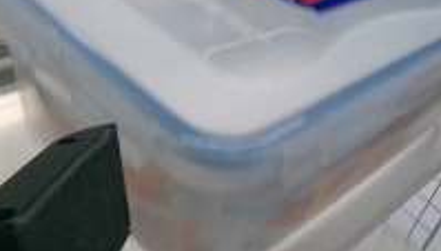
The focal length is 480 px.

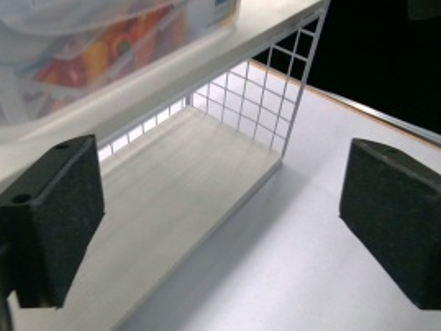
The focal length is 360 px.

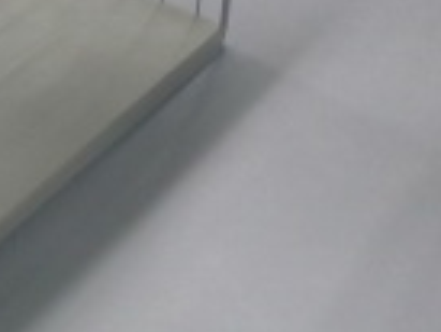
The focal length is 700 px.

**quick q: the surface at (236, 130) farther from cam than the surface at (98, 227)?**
yes

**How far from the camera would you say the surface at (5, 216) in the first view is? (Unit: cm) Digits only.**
7.4

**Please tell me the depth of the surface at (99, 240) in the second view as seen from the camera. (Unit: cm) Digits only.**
33.2

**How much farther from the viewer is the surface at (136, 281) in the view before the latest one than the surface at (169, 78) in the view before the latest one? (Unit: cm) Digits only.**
11.1

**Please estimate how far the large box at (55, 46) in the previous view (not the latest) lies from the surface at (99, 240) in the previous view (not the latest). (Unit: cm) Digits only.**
23.2

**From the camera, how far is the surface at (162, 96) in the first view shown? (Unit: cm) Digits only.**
12.4

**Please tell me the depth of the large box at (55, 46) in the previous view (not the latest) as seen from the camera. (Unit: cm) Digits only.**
13.9

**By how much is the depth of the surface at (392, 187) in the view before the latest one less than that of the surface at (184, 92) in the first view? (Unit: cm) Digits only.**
3.5

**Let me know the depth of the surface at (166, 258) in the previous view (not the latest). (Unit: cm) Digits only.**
32.6

